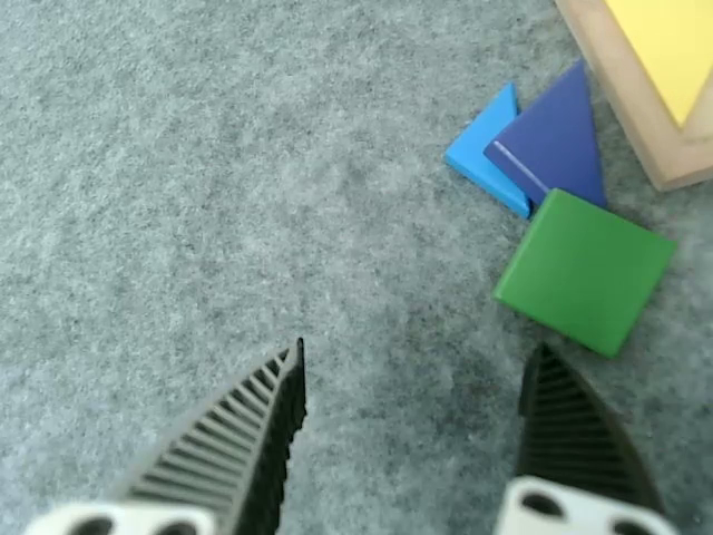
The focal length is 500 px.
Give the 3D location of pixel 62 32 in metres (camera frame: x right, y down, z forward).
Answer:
(-0.141, -0.118, 0.249)

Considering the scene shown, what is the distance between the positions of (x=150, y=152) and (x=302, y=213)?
0.077 metres

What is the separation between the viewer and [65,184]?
8.34 inches

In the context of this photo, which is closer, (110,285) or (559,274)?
(559,274)

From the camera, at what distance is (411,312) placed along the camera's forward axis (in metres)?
0.145

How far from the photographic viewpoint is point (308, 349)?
0.497 ft

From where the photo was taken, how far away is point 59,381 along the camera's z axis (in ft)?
0.582

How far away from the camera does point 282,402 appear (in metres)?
0.101

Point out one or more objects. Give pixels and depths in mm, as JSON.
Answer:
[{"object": "dark blue triangle", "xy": [552, 139], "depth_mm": 138}, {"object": "green square", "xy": [584, 274], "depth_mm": 122}]

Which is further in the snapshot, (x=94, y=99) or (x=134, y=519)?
(x=94, y=99)

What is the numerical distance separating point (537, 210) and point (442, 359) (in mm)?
49

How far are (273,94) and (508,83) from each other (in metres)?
0.087

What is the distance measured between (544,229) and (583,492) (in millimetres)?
66

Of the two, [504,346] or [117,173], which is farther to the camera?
[117,173]

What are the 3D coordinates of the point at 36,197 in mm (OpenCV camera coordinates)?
(-132, -31, 215)

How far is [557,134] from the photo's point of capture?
0.138 metres

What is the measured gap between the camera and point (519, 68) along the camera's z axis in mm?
161

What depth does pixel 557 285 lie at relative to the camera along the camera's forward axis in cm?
12.3
